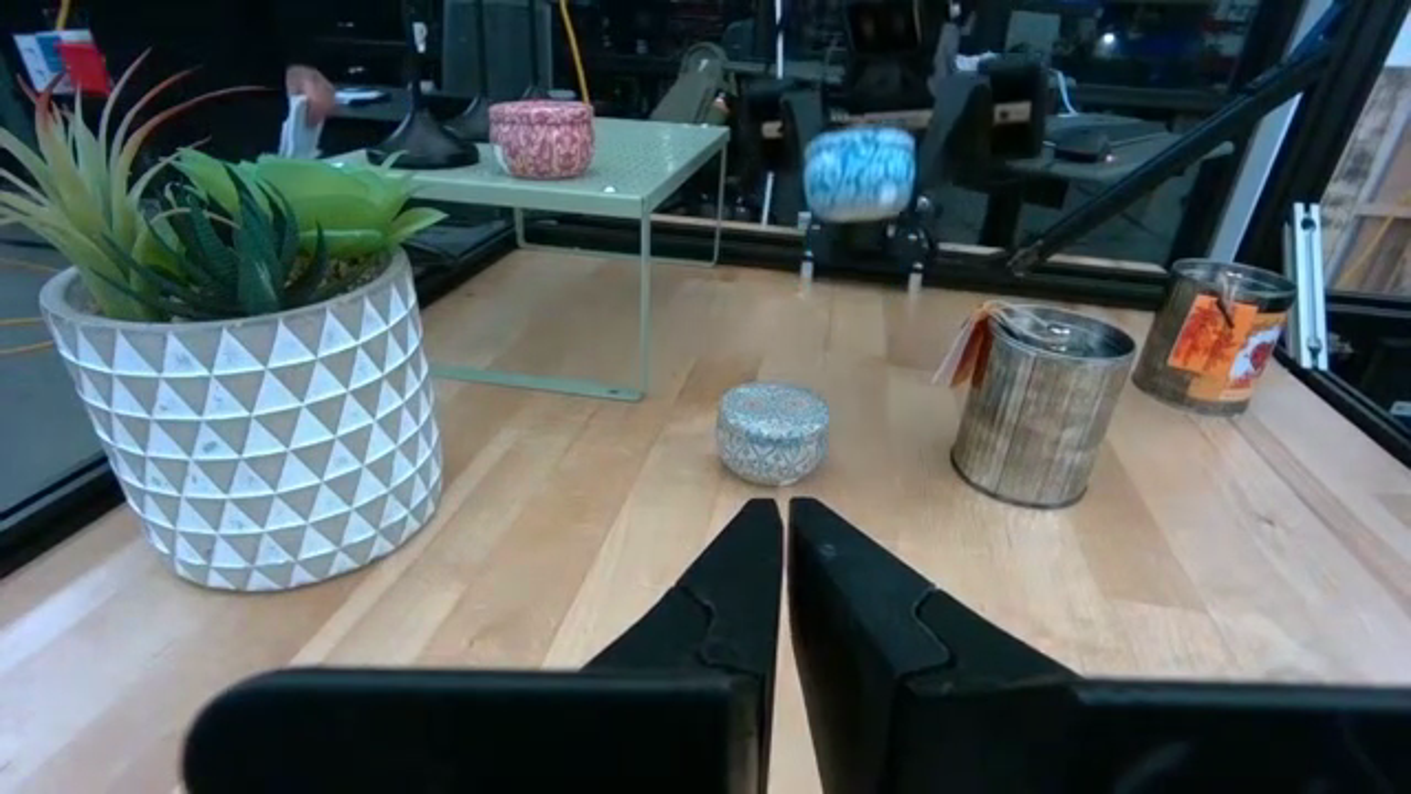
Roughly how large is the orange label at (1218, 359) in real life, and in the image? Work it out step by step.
Actual span ≈ 6.7 cm
Opposite edges: (1202, 397), (1243, 302)
Span in the image = √((1243 − 1202)² + (397 − 302)²) = 103 px
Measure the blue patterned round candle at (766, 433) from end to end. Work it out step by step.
Actual span ≈ 5.8 cm
Opposite edges: (717, 433), (825, 433)
Span in the image = 825 − 717 = 108 px
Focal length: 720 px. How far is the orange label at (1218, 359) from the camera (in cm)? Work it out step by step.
Depth = focal length × actual span / span in the image = 720 × 6.7 / 103 = 46.8 cm
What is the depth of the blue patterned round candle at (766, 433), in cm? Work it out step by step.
Depth = focal length × actual span / span in the image = 720 × 5.8 / 108 = 38.7 cm
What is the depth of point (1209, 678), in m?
0.28
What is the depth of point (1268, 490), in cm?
40.9
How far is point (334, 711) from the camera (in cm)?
3.5
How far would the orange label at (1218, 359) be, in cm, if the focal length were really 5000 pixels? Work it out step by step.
Depth = focal length × actual span / span in the image = 5000 × 6.7 / 103 = 325.2 cm
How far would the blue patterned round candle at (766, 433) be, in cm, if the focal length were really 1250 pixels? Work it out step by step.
Depth = focal length × actual span / span in the image = 1250 × 5.8 / 108 = 67.1 cm
